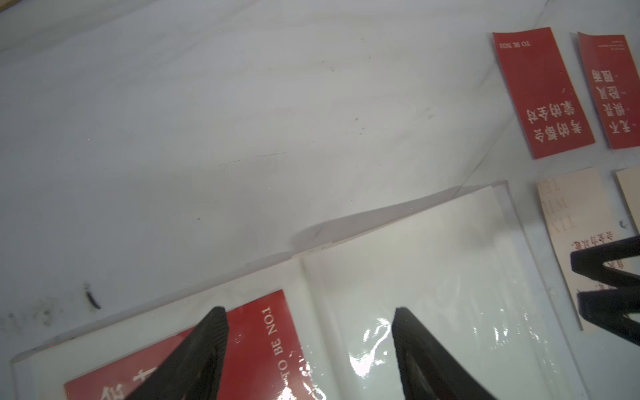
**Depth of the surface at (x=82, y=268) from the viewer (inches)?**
Looks like 6.2 in.

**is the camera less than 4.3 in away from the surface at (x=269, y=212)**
Nope

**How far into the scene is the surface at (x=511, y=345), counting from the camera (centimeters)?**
That's 19.5 cm.

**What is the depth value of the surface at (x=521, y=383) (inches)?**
7.5 in or so.

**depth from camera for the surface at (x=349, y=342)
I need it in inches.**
Approximately 6.8 in.

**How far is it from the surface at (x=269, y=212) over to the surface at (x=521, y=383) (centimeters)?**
Estimated: 25.4 cm.

